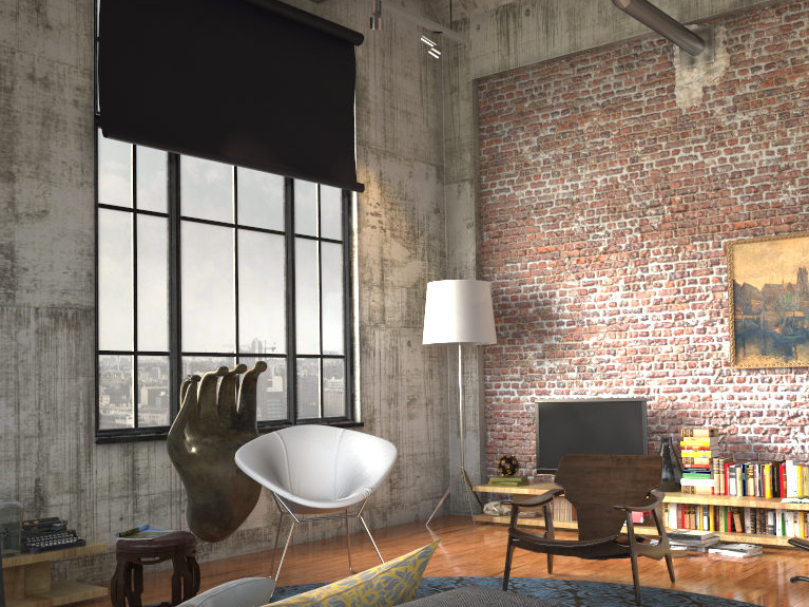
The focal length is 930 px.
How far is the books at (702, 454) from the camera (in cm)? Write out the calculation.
Opposite edges: (681, 454), (719, 454)
Actual span ≈ 31.3 cm
Apparent span = 719 − 681 = 38 px
Distance from the camera = focal length × actual span ÷ apparent span = 930 × 31.3 ÷ 38 = 766.0 cm
